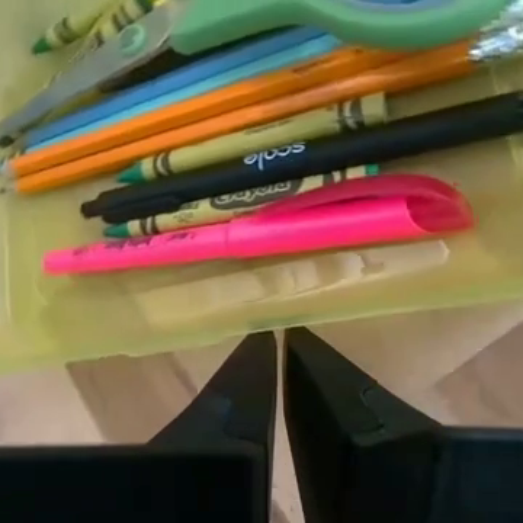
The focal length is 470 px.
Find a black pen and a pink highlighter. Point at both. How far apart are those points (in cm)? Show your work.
Black pen: pixel (337, 153), depth ≈ 12.0 cm
Pink highlighter: pixel (249, 231), depth ≈ 12.8 cm
Difference in the image plane ≈ 3.0 cm
Depth difference = 12.8 - 12.0 = 0.8 cm
Distance = sqrt(difference in the image plane^2 + depth difference^2) = sqrt(3.0^2 + 0.8^2) = 3.1 cm
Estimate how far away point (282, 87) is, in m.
0.12
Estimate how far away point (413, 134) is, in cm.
11.4
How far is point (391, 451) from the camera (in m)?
0.05
